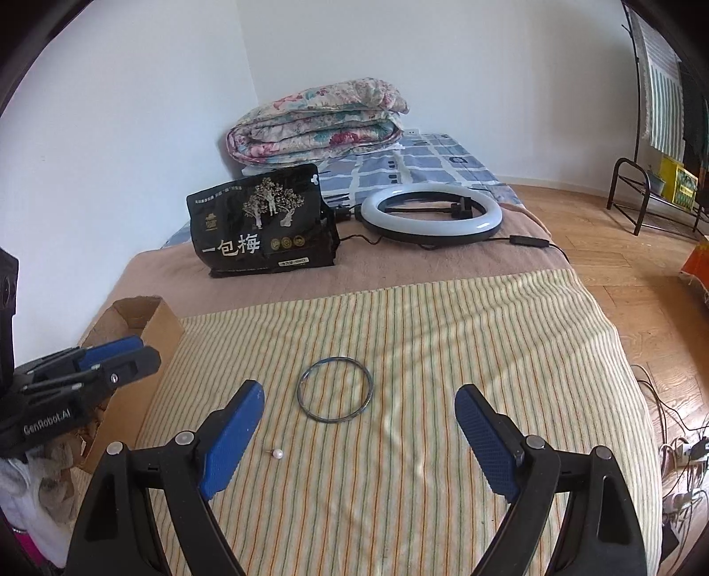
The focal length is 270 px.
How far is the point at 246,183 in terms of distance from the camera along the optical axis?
336 mm

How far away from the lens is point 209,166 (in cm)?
87.6

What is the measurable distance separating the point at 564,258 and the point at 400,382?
34.8 centimetres

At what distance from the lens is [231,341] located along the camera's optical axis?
30.8 cm

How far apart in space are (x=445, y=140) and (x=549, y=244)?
38.50 inches

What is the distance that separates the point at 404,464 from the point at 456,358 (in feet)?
0.36

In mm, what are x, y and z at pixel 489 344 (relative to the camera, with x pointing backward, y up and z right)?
(-246, -35, 132)

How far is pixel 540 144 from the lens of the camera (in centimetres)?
113.1

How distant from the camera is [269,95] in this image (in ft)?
3.67

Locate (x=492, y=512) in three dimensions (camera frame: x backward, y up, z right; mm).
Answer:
(-140, -151, 100)

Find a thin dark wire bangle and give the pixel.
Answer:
[335, 390]

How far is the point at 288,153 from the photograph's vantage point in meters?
0.96

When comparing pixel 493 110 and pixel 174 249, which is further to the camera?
pixel 493 110

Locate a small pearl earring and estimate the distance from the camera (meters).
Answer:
(277, 453), 0.200 meters

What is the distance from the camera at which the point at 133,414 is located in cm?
21.8

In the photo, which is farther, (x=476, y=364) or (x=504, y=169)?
(x=504, y=169)

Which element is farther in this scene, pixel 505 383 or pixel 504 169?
pixel 504 169

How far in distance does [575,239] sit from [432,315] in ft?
3.67

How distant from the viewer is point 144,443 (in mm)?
211
